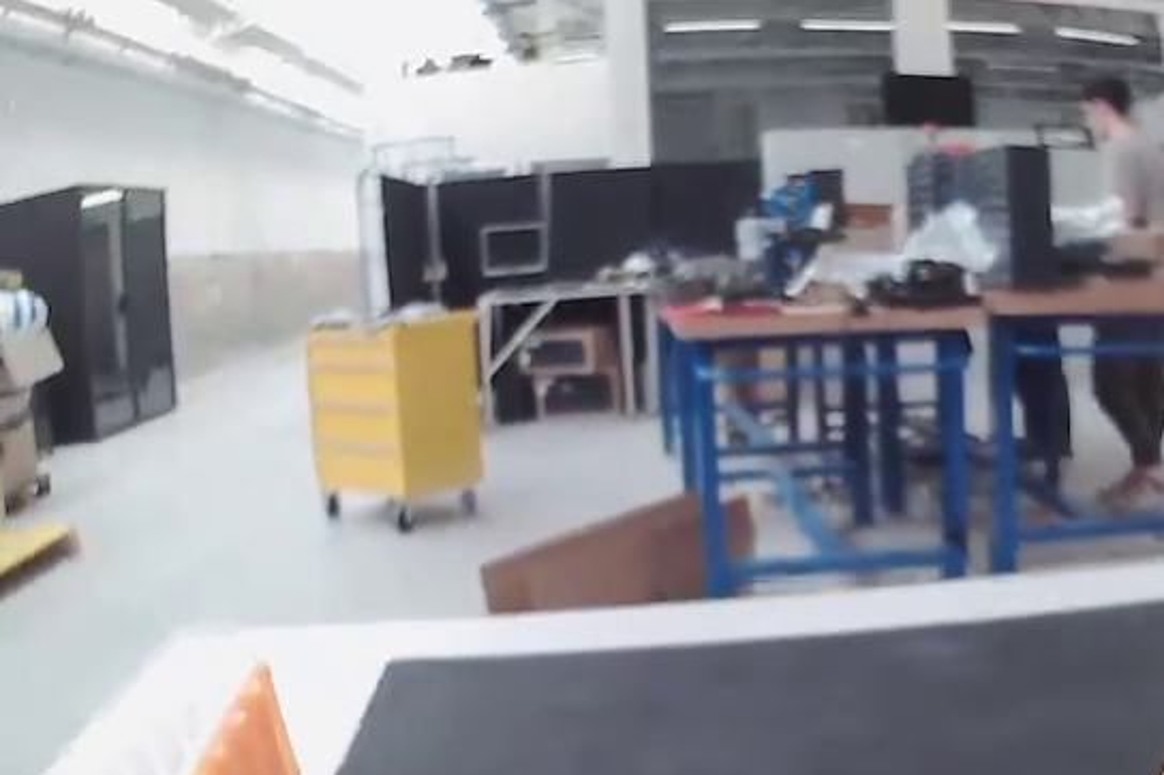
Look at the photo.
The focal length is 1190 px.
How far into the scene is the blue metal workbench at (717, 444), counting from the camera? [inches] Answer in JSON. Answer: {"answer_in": 116}
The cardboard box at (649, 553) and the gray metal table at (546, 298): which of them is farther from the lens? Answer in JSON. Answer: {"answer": "gray metal table"}
